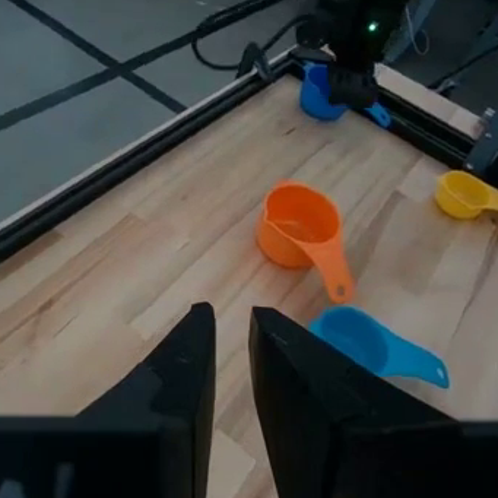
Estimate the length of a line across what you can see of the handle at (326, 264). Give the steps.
Actual span ≈ 6.0 cm
Endpoints: (320, 244), (339, 302)
Span in the image = √((339 - 320)² + (302 - 244)²) = 61 px
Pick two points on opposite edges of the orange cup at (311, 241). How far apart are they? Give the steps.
Actual span ≈ 7.8 cm
Endpoints: (295, 267), (335, 206)
Span in the image = √((335 - 295)² + (267 - 206)²) = 73 px
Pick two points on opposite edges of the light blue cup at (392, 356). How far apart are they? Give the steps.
Actual span ≈ 12.9 cm
Endpoints: (321, 314), (444, 388)
Span in the image = √((444 - 321)² + (388 - 314)²) = 144 px
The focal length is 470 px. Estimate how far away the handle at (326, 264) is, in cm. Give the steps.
Depth = focal length · actual span / span in the image = 470 · 6.0 / 61 = 46.2 cm
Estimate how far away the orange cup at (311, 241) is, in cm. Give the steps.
Depth = focal length · actual span / span in the image = 470 · 7.8 / 73 = 50.2 cm
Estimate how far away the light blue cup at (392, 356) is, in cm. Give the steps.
Depth = focal length · actual span / span in the image = 470 · 12.9 / 144 = 42.1 cm
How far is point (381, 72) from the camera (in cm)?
83.0
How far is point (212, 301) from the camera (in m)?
0.471
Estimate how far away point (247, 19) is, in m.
2.771
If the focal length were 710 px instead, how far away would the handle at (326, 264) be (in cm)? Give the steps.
Depth = focal length · actual span / span in the image = 710 · 6.0 / 61 = 69.8 cm
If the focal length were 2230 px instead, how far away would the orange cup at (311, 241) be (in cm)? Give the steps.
Depth = focal length · actual span / span in the image = 2230 · 7.8 / 73 = 238.3 cm
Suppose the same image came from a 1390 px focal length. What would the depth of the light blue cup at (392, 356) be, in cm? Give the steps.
Depth = focal length · actual span / span in the image = 1390 · 12.9 / 144 = 124.5 cm
